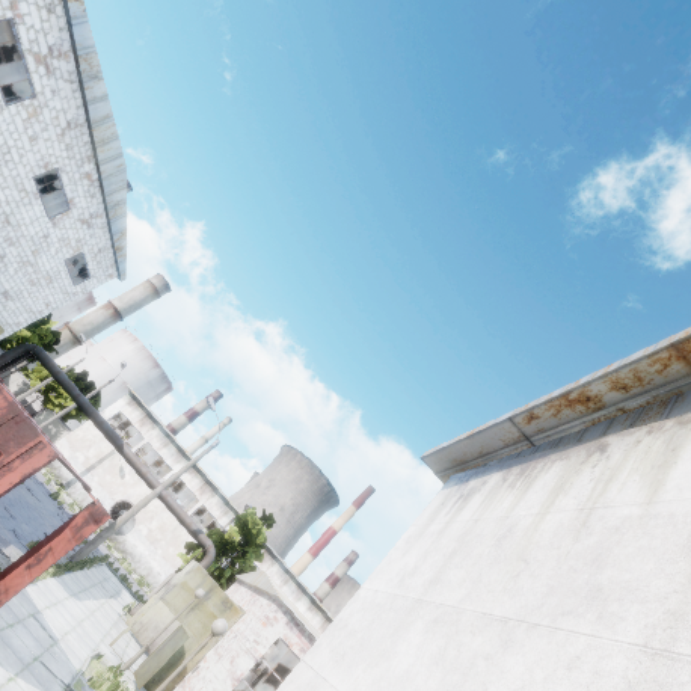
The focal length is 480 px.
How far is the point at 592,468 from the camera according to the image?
549 cm

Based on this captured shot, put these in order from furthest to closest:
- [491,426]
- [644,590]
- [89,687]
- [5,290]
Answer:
1. [5,290]
2. [89,687]
3. [491,426]
4. [644,590]

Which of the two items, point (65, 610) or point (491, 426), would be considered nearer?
point (491, 426)

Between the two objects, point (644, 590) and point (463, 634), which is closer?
point (644, 590)

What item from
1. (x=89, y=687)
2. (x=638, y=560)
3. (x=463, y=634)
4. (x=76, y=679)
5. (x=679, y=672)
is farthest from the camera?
(x=89, y=687)

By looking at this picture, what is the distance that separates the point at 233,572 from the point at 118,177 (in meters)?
23.7

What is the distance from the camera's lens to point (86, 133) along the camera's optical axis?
20.1 metres

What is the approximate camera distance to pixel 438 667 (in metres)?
4.59

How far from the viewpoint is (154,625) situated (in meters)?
23.0

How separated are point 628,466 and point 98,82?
2092cm

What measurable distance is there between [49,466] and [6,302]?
1022 inches

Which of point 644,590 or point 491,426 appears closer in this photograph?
point 644,590

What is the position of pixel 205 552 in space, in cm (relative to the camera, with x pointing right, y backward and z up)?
(-829, -2906, -1248)

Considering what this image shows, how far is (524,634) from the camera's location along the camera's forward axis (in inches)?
160

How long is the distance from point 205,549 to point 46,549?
2007 centimetres

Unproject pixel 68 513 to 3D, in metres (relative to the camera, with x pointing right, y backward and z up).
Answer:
(-19.72, -35.20, -12.11)

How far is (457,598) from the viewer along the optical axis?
537 centimetres

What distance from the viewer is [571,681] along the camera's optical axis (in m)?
3.31

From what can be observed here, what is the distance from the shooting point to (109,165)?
72.1 ft

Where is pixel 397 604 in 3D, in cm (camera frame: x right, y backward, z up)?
(71, -641, -350)

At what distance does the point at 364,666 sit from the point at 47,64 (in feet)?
65.3

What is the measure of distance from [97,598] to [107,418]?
28.3 meters

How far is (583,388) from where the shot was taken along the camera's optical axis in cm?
622
